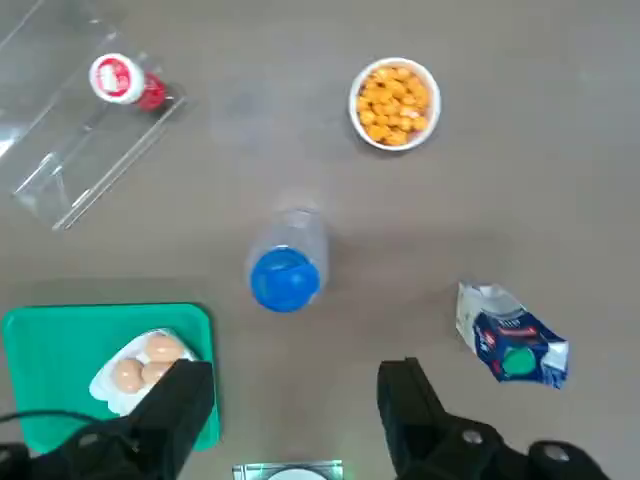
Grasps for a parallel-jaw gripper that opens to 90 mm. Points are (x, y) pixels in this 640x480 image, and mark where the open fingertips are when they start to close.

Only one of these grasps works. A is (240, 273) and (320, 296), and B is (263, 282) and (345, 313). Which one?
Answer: A

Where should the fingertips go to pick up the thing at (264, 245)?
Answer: [[244, 259], [329, 287]]

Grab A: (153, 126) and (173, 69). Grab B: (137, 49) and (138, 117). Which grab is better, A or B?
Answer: B

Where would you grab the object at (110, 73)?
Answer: [[119, 112], [136, 53]]

